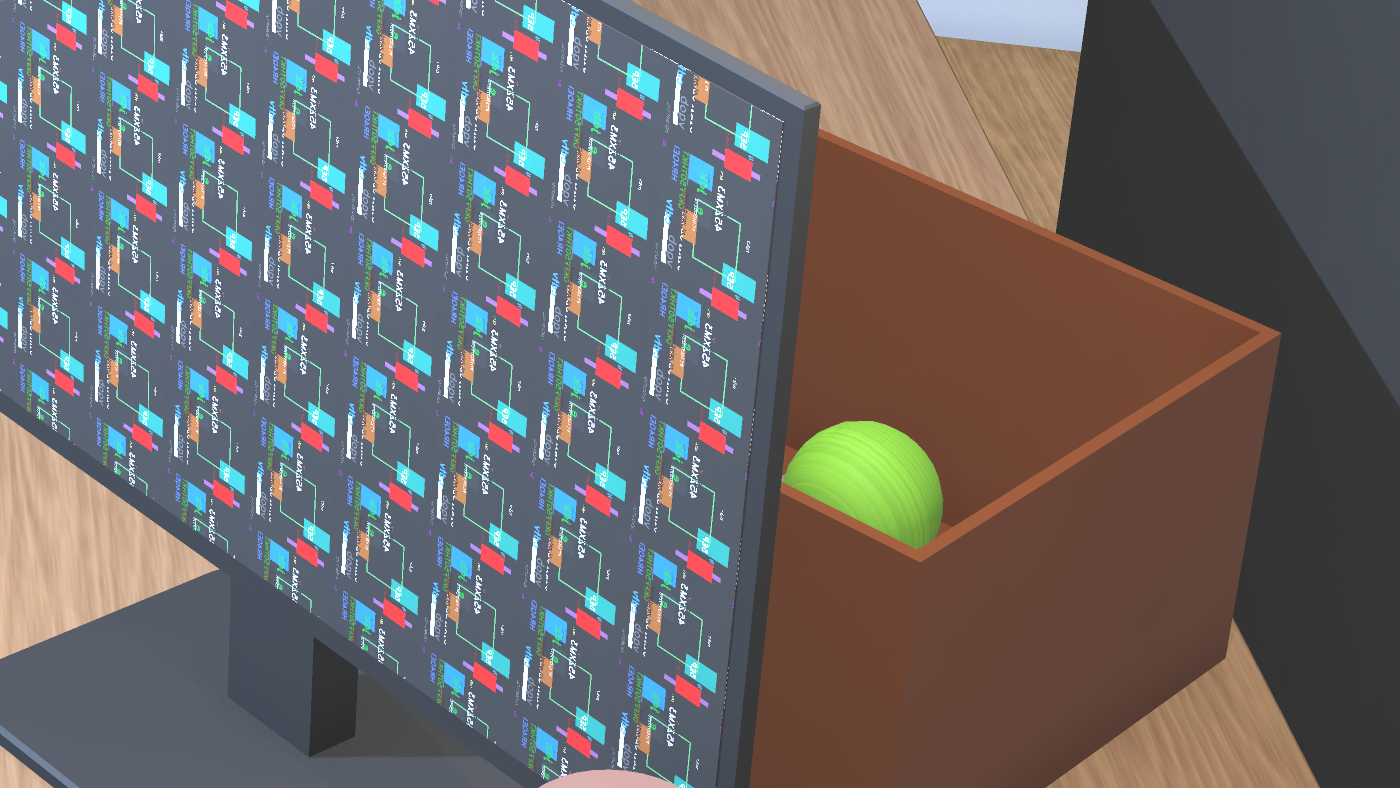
distance camera to the surface at (1335, 43) (feet):
8.3
the surface at (31, 745) camera distance (feet):
5.9
lens-to-surface at (951, 455) distance (feet):
6.6
estimated 3D distance, the surface at (484, 37) to the surface at (1335, 43) (feet):
3.5
3D distance between the surface at (1036, 459) and the surface at (1347, 654) (feet):
2.0
the surface at (484, 37) distance from viewpoint (feet):
5.1
